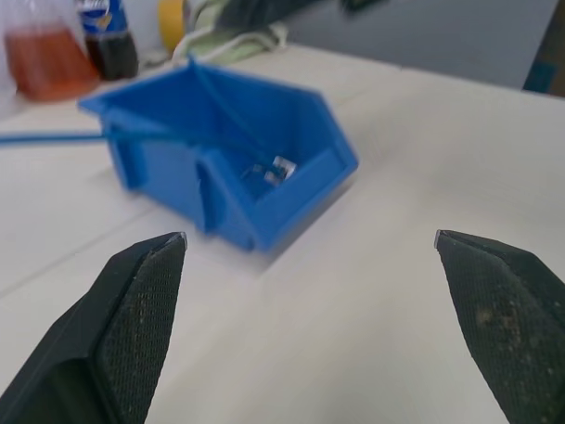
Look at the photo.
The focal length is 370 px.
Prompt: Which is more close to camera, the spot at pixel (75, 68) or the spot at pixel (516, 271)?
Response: spot at pixel (516, 271)

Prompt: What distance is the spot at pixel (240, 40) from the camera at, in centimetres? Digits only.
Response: 65.1

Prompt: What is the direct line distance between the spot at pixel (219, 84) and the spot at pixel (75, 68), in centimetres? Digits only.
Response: 32.9

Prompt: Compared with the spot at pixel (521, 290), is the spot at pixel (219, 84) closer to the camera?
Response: no

